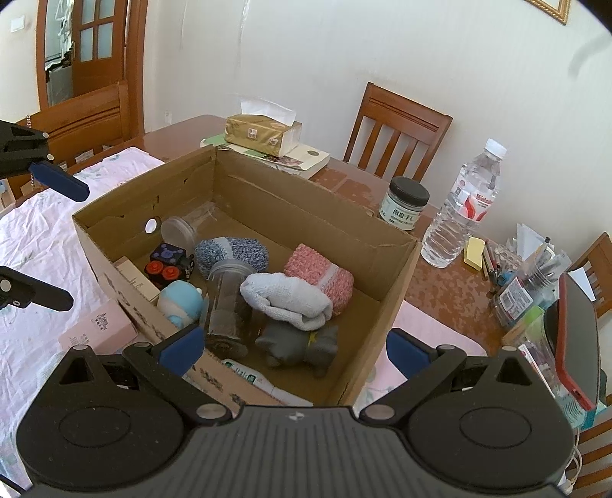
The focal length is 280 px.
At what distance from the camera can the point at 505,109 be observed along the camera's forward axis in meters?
0.780

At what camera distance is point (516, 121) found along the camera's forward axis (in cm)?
77.7

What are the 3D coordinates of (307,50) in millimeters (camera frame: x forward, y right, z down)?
(1055, 53, -981)

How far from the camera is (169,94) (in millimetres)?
1598

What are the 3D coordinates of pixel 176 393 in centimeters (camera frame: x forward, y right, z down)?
(6.3, -3.1, 3.4)

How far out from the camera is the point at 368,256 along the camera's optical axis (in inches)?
12.60

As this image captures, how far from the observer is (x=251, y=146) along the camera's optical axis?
1.742ft

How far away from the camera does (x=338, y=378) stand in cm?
26.6

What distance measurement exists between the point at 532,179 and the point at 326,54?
1.057 metres

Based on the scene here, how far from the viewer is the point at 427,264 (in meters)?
0.426

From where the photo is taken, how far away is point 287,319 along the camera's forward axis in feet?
0.783

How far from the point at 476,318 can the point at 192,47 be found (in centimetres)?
191.5

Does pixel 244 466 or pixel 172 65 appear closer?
pixel 244 466

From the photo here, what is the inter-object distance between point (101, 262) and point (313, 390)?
22.9 cm

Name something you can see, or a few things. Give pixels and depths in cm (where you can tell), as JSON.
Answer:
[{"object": "grey plush", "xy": [302, 345], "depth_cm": 24.7}, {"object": "open cardboard box", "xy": [383, 326]}]

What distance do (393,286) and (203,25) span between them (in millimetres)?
1778

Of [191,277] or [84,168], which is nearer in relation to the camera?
[191,277]

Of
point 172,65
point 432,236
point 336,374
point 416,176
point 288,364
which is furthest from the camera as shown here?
point 172,65
